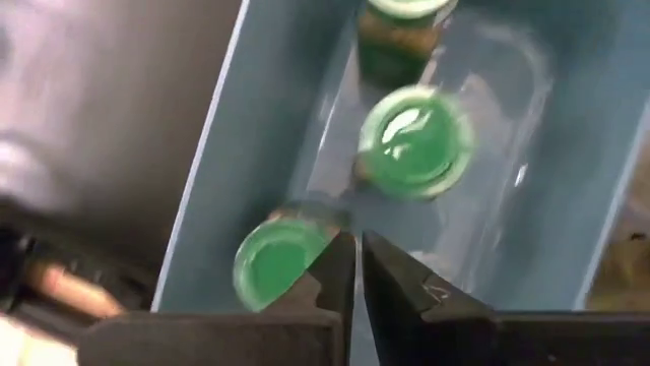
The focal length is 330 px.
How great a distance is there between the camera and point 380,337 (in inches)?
3.20

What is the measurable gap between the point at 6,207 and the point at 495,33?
404 mm

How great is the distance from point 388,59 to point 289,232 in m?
0.11

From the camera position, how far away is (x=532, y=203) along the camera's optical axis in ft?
0.70

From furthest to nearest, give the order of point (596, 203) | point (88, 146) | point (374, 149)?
point (88, 146) → point (596, 203) → point (374, 149)

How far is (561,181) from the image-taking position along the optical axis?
7.62 inches

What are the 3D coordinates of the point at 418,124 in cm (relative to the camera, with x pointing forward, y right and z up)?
(13.2, 3.7, 2.5)

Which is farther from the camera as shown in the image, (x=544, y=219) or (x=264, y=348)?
(x=544, y=219)

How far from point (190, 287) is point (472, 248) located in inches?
7.40

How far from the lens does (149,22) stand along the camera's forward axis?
10.12 inches

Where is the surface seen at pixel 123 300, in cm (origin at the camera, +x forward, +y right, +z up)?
(23.8, -15.0, -8.4)

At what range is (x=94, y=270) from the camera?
24.4cm

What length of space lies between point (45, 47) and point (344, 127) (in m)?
0.25

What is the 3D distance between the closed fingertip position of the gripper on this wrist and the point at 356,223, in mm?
135

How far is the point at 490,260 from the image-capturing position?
9.07 inches

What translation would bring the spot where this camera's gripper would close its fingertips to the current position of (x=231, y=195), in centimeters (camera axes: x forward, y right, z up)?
(5.2, -5.8, 1.4)

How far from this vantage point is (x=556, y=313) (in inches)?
1.40

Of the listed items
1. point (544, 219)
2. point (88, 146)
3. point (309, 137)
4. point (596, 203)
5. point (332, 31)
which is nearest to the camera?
point (596, 203)

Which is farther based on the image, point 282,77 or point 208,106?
point 208,106

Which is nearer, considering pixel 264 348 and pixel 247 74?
pixel 264 348

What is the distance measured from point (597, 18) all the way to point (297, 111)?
0.594 ft

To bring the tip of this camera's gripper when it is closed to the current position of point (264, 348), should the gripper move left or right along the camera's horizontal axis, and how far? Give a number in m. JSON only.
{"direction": "left", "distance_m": 0.017}

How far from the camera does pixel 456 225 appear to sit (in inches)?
9.33

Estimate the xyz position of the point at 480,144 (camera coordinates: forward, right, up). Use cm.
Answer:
(23.5, 11.0, 2.9)

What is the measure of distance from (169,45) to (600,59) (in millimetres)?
292

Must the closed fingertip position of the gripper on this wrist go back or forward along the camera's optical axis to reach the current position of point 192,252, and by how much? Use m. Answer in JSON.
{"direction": "forward", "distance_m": 0.035}

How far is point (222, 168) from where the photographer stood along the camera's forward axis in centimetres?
14.8
